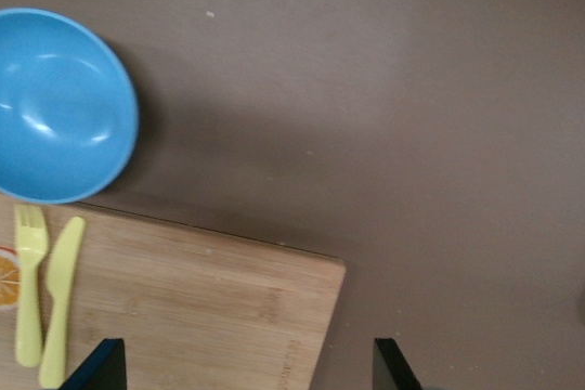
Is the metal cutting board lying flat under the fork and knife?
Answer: The board is lying flat under them, but it looks like wood, not metal.
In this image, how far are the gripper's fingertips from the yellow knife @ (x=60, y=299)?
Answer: approx 27.7 cm
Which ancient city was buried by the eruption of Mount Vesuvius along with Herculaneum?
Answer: Pompeii
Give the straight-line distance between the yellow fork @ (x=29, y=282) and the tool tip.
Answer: 28.2 cm in a straight line.
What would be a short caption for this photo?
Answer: Fork and knife on a board near a bowl
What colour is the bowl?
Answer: Blue
